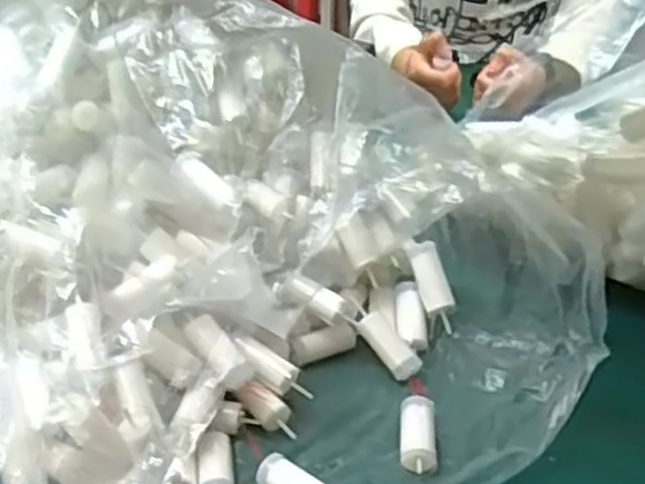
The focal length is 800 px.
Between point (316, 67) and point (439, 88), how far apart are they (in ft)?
1.43

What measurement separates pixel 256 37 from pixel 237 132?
0.07 meters

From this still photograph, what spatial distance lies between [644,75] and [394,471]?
1.210ft

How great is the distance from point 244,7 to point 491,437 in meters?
0.32

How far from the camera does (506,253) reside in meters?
0.56

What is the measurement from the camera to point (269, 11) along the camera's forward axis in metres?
0.55

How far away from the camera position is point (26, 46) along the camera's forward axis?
1.701 feet

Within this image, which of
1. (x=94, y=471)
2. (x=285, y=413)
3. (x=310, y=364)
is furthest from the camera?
(x=310, y=364)

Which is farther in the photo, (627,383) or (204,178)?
(627,383)

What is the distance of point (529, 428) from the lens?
0.49 m

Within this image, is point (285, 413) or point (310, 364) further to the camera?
point (310, 364)

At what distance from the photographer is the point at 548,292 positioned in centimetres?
53.8

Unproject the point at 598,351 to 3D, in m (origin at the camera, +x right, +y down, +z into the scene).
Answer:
(0.164, 0.067, 0.507)

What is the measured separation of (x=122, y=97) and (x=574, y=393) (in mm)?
348

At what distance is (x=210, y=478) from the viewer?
0.44 m

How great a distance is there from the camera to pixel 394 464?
484 mm

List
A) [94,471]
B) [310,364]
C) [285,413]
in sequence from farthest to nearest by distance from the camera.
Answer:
[310,364] > [285,413] > [94,471]

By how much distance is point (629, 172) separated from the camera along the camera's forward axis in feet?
1.93

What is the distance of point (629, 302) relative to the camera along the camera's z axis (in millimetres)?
631

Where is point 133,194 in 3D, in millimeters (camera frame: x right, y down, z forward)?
(-126, -31, 524)

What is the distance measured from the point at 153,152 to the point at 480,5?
90.0 cm

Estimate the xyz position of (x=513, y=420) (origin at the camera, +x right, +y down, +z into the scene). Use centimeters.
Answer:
(11.4, 10.9, 50.1)
